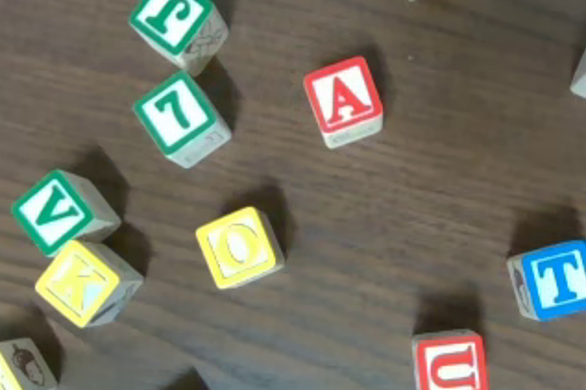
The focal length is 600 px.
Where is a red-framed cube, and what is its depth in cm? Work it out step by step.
Location: (339, 87)
Endpoints: (315, 113), (376, 91)
Size in the image = sqrt((376 - 315)**2 + (113 - 91)**2) = 65 px
Physical size ~ 2.9 cm
Distance = focal length * physical size / size in the image = 600 * 2.9 / 65 = 26.8 cm
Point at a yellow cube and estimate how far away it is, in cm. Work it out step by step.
Location: (241, 248)
Endpoints: (208, 261), (272, 234)
Size in the image = sqrt((272 - 208)**2 + (261 - 234)**2) = 69 px
Physical size ~ 3.2 cm
Distance = focal length * physical size / size in the image = 600 * 3.2 / 69 = 27.8 cm
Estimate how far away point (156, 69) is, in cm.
30.4
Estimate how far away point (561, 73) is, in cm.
29.7
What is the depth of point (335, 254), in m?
0.30
